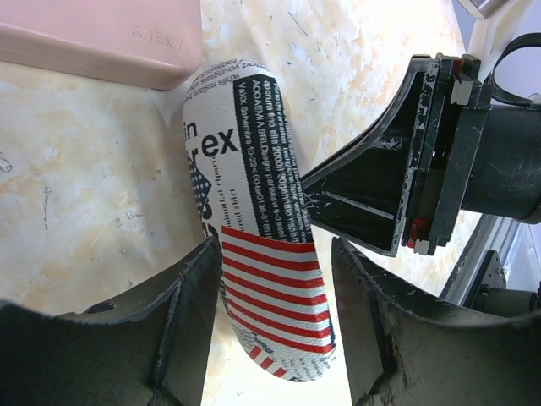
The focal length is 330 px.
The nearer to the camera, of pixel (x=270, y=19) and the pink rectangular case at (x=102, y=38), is the pink rectangular case at (x=102, y=38).
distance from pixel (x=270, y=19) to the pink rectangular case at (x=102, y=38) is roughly six inches
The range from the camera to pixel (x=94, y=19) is six inches.
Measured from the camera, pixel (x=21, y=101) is six inches away.
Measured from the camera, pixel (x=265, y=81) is six inches away.
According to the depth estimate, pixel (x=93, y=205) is six inches from the camera.
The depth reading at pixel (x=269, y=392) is nine inches.
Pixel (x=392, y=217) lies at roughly seven inches from the camera.
